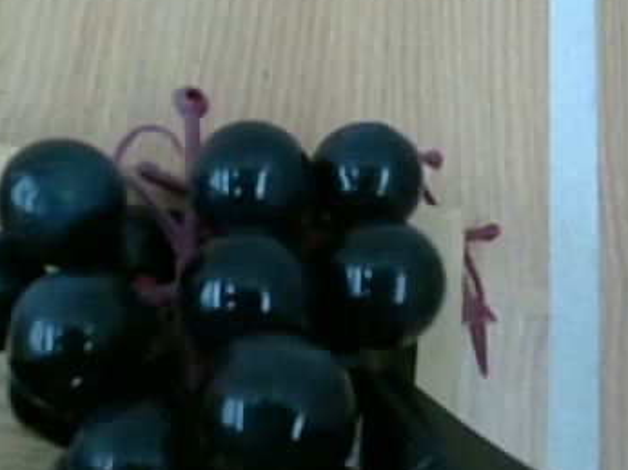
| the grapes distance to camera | 0.10m. |
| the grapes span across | 0.02m. |
